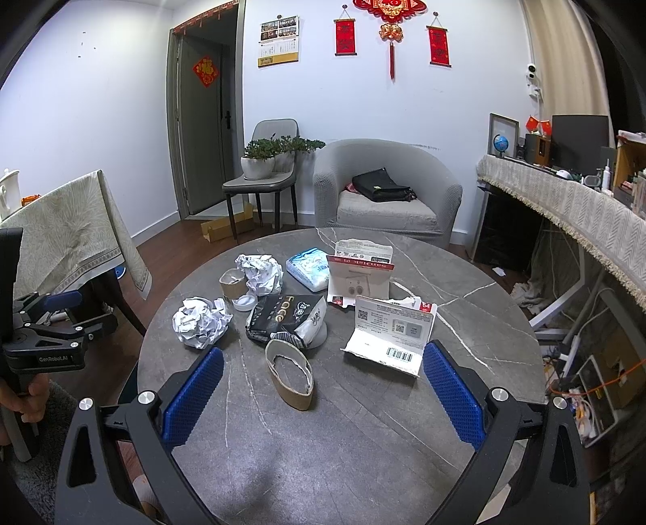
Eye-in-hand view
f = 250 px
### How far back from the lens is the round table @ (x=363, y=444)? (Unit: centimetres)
14.7 centimetres

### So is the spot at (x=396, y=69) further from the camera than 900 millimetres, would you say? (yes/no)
Yes

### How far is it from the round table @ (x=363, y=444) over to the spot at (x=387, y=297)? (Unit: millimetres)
186 millimetres

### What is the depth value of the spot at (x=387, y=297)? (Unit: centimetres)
29.9 centimetres

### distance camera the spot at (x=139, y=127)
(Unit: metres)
1.406 metres

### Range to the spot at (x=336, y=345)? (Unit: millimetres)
235 millimetres

